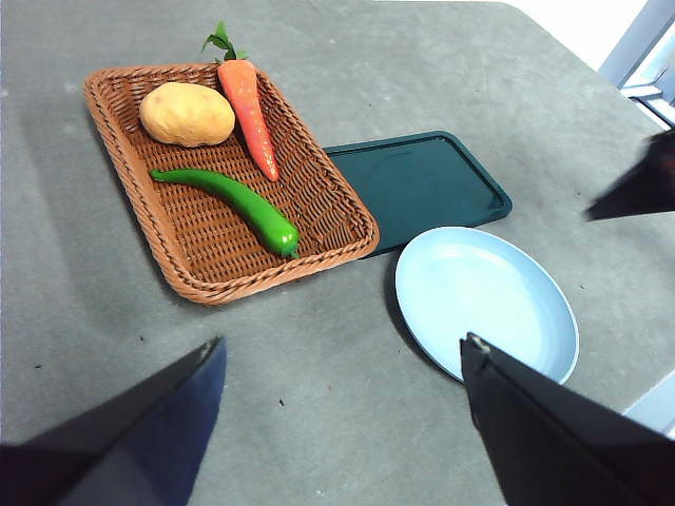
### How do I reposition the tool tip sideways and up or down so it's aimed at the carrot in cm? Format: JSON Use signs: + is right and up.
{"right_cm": -11, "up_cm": 7}

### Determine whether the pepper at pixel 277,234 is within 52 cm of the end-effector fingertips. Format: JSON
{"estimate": true}

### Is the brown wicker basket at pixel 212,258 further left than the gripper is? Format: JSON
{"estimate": true}

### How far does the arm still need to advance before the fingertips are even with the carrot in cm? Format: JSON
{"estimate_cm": 42}

